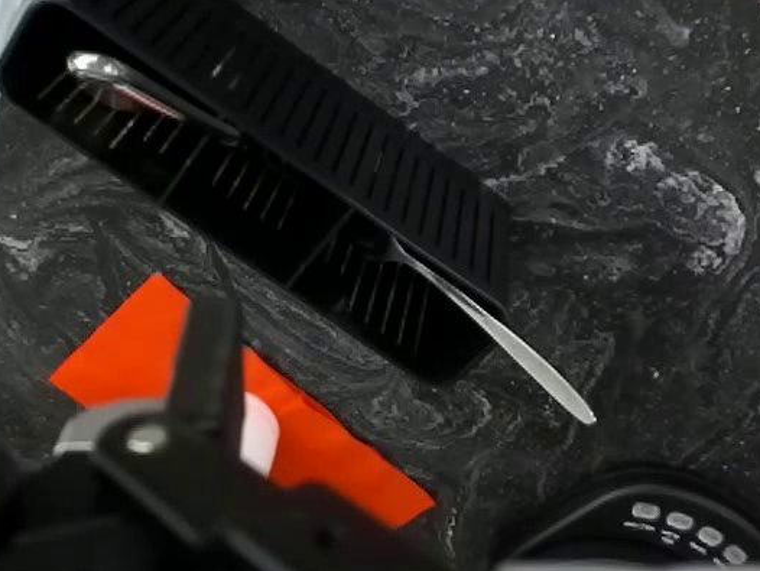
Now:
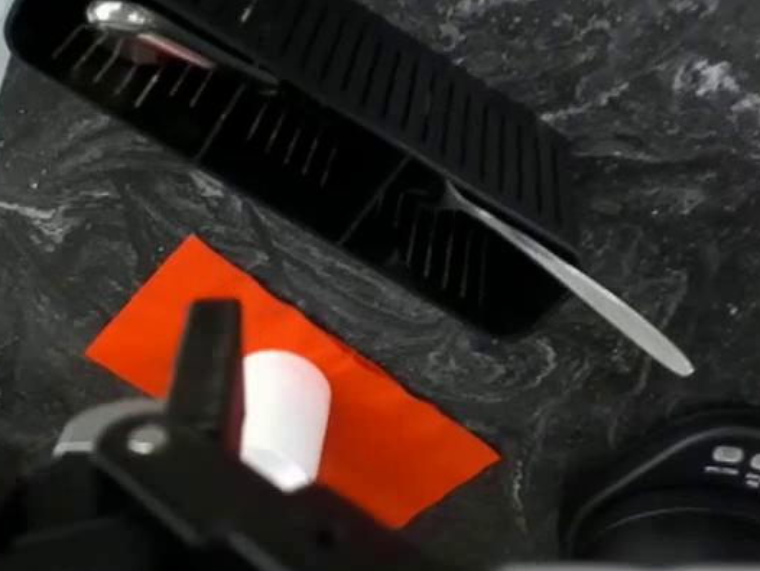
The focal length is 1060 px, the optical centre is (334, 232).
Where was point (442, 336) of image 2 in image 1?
[386, 382]
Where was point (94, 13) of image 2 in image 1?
[73, 63]
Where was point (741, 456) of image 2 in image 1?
[658, 513]
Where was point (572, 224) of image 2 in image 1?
[503, 282]
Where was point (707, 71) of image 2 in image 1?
[636, 150]
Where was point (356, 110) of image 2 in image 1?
[308, 163]
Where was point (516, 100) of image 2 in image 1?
[462, 165]
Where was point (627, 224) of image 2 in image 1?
[561, 287]
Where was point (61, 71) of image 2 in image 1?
[45, 112]
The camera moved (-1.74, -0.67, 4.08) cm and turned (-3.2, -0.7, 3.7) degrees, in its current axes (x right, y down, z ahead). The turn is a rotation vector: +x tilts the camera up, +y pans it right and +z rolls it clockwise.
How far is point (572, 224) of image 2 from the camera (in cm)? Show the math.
In image 1: (503, 282)
Lens distortion: small
With the camera's turn undone = (503, 282) rotated by (3.2, 0.7, -3.7) degrees = (517, 211)
Parallax in x = 517 − 572 = -55 px
Pixels from centre = 517 − 334 = 183 px
Depth = (focal length × move right − pixels from centre × move ahead) ÷ parallax = (1060 × (-1.74) − 183 × 4.08) ÷ (-55) = (-1844.4 − 746.64) ÷ (-55) = -2591.04 ÷ (-55) = 47.1 cm
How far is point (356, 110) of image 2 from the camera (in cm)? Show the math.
In image 1: (308, 163)
Lens distortion: small
With the camera's turn undone = (308, 163) rotated by (3.2, 0.7, -3.7) degrees = (315, 105)
Parallax in x = 315 − 356 = -41 px
Pixels from centre = 315 − 334 = -19 px
Depth = (focal length × move right − pixels from centre × move ahead) ÷ parallax = (1060 × (-1.74) − (-19) × 4.08) ÷ (-41) = (-1844.4 − (-77.52)) ÷ (-41) = -1766.88 ÷ (-41) = 43.1 cm
